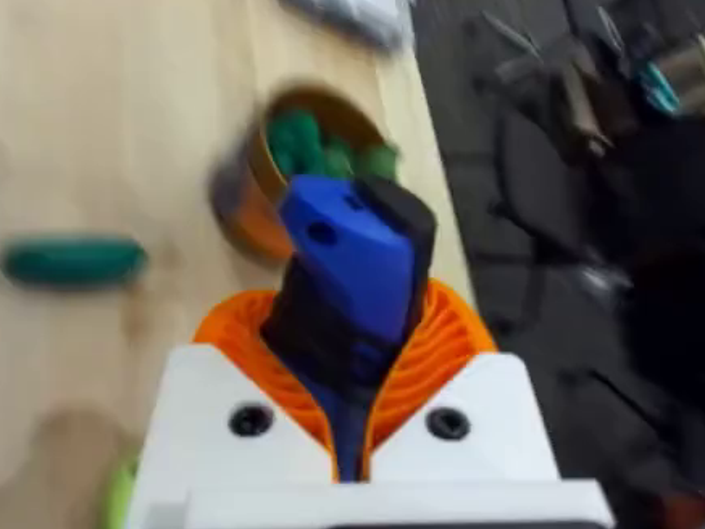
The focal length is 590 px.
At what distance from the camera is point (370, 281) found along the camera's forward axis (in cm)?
16.2

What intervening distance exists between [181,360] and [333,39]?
665 millimetres

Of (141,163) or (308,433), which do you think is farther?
(141,163)

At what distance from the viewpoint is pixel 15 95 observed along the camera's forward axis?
42.0 centimetres

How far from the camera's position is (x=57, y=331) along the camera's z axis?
37.6 cm

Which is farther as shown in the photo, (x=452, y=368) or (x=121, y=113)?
(x=121, y=113)

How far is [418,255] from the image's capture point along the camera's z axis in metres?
0.164

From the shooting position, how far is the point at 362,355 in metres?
0.169

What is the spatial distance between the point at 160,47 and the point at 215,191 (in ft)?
0.490

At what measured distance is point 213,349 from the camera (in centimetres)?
15.4

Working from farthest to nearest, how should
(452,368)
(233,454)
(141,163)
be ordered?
(141,163)
(452,368)
(233,454)

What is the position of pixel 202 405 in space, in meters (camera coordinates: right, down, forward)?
(-0.035, 0.033, 0.136)

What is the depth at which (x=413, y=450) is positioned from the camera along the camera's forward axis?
0.125 meters

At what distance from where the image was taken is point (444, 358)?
0.532 feet

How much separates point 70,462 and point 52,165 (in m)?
0.208

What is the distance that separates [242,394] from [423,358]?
0.051 meters

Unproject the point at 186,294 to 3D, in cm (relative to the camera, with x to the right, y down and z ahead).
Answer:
(-12.7, 2.3, 44.8)

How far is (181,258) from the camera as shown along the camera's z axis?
1.502 ft

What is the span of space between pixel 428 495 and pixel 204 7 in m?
0.599

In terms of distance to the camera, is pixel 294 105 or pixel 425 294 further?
pixel 294 105

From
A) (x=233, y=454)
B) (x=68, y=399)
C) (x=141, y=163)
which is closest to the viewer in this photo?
(x=233, y=454)

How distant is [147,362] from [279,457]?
31.2 cm

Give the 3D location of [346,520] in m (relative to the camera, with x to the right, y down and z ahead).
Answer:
(-0.001, 0.044, 0.102)
